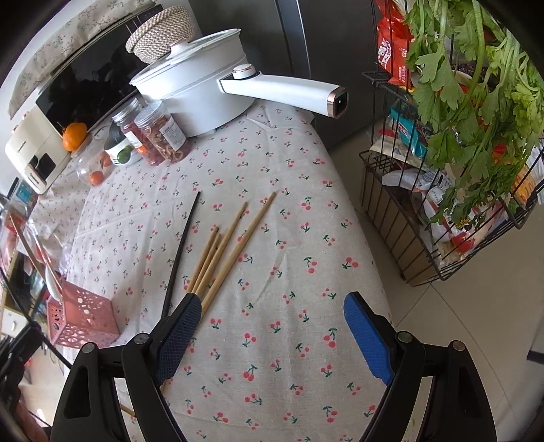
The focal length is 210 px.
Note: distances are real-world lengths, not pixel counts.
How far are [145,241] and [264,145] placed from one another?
24.2 centimetres

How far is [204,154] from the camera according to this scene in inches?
13.25

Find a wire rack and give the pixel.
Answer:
(408, 211)

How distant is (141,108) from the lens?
10.46 inches

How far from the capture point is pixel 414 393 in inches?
1.63

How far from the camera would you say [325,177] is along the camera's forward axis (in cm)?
25.9

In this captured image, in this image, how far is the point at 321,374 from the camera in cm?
15.9

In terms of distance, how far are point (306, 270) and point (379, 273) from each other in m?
0.362

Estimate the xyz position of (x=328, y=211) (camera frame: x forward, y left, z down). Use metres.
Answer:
(0.234, -0.063, -0.032)

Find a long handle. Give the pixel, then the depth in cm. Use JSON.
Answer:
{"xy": [289, 90], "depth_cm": 21.0}

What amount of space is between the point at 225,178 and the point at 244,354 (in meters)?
0.238

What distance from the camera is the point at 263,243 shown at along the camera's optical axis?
0.239 metres

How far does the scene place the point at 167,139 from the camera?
0.298m

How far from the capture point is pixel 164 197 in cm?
31.3

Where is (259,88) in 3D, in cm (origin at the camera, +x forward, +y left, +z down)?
(23.4, 1.9, -20.8)

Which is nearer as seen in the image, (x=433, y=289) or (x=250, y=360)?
(x=250, y=360)

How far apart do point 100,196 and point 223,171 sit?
358mm

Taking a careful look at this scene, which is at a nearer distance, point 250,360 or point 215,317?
point 250,360

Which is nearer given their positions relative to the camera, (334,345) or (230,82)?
(334,345)
